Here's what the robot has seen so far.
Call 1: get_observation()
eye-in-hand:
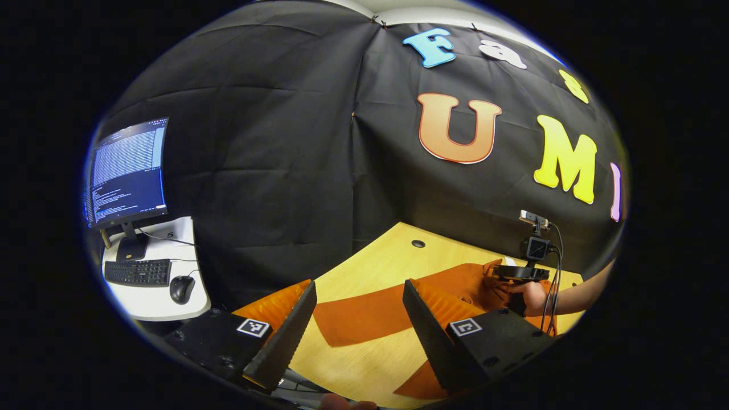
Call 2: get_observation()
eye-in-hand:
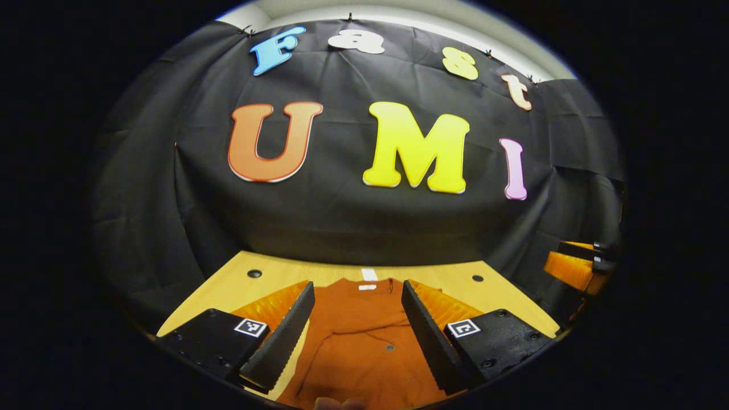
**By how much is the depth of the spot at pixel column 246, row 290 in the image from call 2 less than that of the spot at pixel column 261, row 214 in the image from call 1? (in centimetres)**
19.0

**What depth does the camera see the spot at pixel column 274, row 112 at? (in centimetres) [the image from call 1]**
57.9

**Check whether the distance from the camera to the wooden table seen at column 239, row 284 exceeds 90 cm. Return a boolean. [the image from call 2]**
false

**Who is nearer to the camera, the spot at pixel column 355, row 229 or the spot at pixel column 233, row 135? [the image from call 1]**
spot at pixel column 233, row 135

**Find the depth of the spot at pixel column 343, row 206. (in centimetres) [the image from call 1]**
79.7

